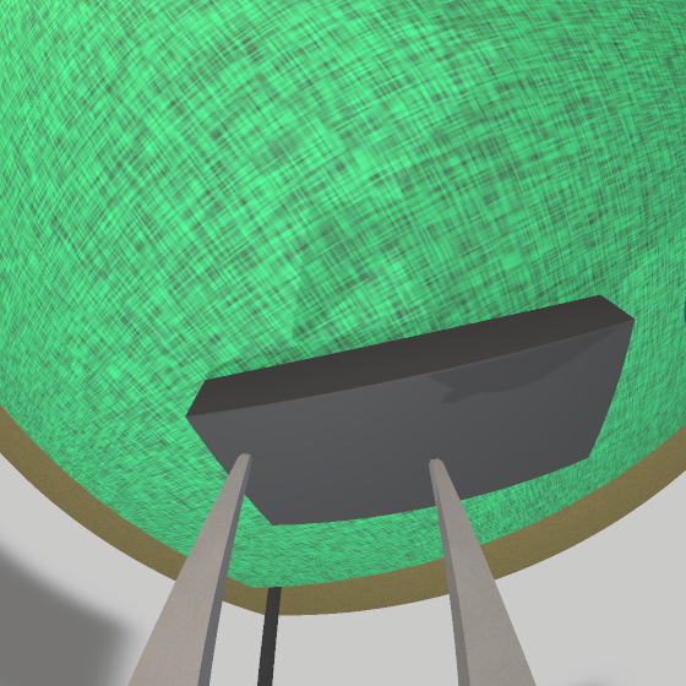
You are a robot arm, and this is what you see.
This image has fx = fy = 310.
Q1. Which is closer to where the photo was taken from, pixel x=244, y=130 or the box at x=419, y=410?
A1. Pixel x=244, y=130.

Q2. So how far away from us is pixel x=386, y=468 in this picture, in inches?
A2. 5.8 inches.

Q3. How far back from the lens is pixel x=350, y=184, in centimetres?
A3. 10.9 centimetres.

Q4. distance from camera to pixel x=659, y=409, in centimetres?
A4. 18.1 centimetres.

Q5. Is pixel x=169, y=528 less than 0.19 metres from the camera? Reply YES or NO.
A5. NO.

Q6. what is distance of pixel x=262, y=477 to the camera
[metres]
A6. 0.152 metres.

